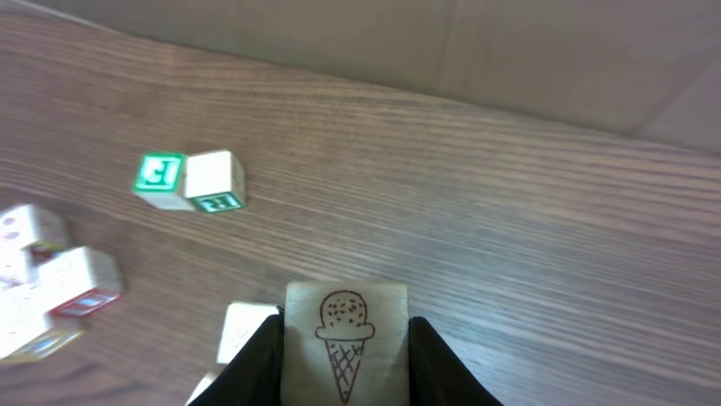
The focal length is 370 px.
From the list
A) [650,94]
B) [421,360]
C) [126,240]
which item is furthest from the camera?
[126,240]

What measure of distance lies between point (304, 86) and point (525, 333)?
24.2cm

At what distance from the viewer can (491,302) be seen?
0.741ft

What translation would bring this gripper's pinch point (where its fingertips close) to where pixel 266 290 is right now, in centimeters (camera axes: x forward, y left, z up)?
(14.4, 5.9, -2.3)

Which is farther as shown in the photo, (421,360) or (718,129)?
(718,129)

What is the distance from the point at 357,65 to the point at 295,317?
10.27 inches

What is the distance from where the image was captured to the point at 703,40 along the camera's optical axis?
19.4cm

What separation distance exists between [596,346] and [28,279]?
34.3 centimetres

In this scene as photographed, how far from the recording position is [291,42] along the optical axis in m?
0.306

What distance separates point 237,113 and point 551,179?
244mm

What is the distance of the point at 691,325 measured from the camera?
213 mm

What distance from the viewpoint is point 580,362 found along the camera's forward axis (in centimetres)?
20.9

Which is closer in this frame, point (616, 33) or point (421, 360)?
point (421, 360)

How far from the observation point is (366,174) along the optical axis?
0.875 ft

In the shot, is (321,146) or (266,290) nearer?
(266,290)

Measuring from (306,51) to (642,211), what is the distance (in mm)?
277

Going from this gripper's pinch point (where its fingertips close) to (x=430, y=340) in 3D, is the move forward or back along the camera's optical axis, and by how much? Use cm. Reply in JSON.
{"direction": "back", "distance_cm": 1.7}

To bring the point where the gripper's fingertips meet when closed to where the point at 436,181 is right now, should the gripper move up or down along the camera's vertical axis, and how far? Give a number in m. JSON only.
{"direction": "up", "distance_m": 0.049}

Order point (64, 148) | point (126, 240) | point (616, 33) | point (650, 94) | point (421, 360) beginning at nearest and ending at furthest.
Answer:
point (421, 360) → point (616, 33) → point (650, 94) → point (126, 240) → point (64, 148)

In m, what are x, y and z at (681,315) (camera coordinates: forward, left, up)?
(0.215, -0.193, -0.068)

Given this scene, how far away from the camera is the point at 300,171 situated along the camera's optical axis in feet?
0.890

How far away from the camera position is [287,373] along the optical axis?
79 millimetres

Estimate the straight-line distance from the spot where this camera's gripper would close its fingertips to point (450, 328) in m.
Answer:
0.145

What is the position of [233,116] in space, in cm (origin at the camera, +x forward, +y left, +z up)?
(29.6, 10.0, 6.9)

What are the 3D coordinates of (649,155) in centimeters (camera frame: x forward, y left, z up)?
(25.7, -20.8, 3.3)

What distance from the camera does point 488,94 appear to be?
28.0cm

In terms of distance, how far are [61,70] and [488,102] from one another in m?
0.378
